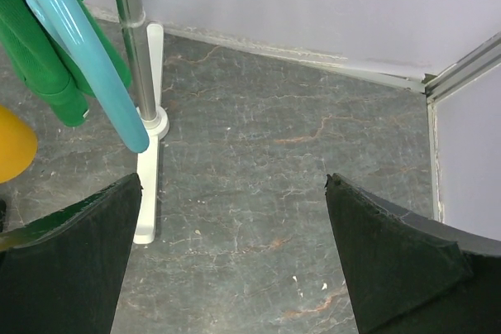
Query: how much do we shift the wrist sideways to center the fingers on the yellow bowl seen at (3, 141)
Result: left: 23.4 centimetres
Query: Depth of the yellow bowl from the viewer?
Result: 32.5 centimetres
